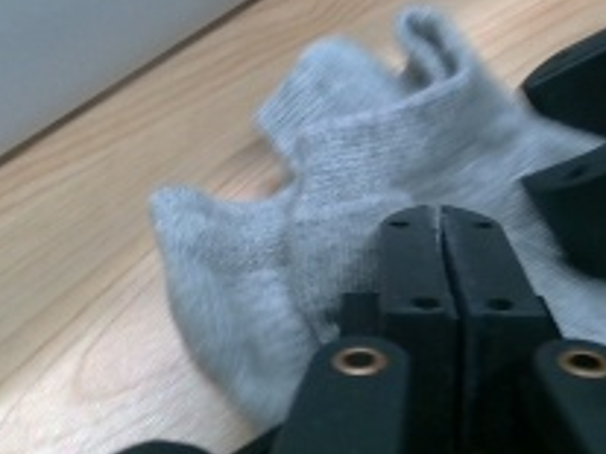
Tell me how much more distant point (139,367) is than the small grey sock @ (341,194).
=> By about 2.1 cm.
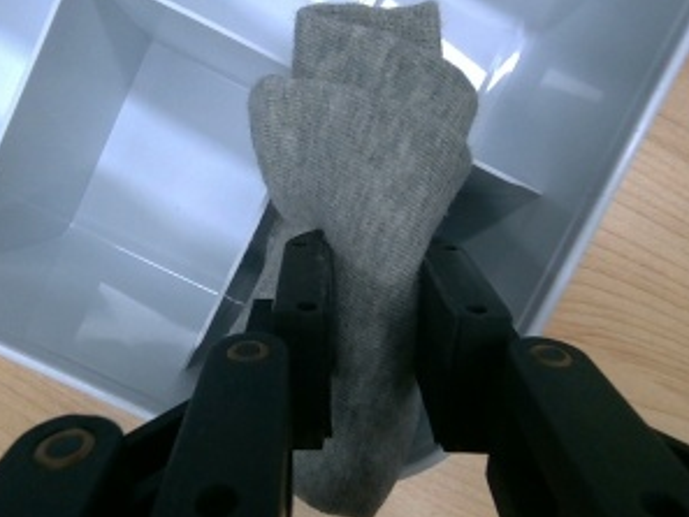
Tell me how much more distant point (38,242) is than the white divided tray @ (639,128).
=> By about 5.0 cm.
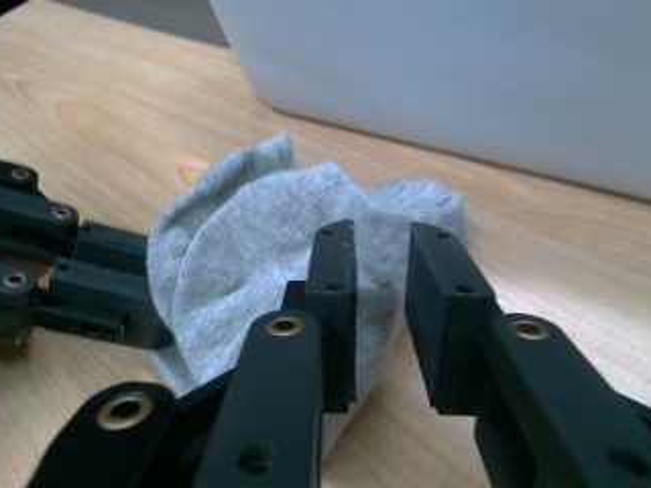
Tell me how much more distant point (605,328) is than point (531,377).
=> By about 6.6 cm.
